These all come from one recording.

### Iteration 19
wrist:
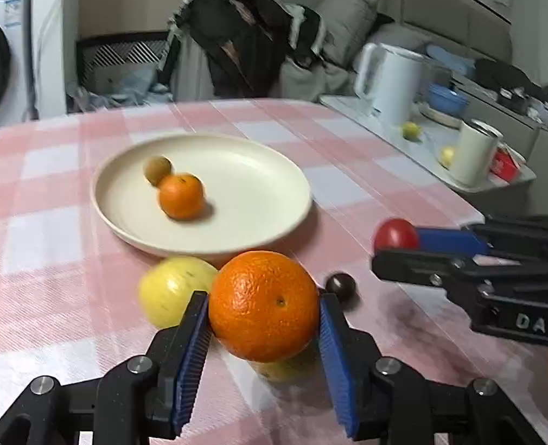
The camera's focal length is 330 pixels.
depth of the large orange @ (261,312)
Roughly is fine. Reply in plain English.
About 97 mm from the camera.
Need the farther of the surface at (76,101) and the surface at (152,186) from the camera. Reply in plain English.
The surface at (76,101) is deeper.
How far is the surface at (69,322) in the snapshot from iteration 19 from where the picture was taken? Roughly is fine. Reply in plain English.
That's 179 mm.
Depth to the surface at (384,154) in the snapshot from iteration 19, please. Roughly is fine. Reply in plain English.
Roughly 468 mm from the viewpoint.

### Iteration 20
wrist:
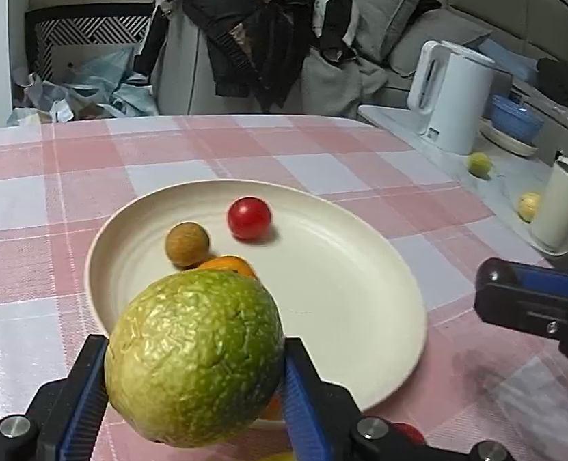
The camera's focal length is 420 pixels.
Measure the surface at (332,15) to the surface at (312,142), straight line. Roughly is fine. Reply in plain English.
Looks like 899 mm.
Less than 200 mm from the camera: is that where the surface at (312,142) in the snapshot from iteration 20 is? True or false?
false
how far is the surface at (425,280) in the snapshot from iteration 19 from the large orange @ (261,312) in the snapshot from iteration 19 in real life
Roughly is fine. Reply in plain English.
They're about 95 mm apart.
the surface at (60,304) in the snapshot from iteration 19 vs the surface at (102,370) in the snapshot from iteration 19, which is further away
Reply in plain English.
I think the surface at (60,304) in the snapshot from iteration 19.
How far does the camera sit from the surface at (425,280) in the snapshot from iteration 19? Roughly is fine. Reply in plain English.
The surface at (425,280) in the snapshot from iteration 19 sits about 151 mm away.
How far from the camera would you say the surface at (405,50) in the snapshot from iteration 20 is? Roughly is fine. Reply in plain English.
Around 1435 mm.
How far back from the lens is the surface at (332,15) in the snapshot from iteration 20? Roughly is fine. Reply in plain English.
1171 mm or so.
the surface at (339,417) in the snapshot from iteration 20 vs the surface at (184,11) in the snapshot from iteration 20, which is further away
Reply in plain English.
The surface at (184,11) in the snapshot from iteration 20 is farther.
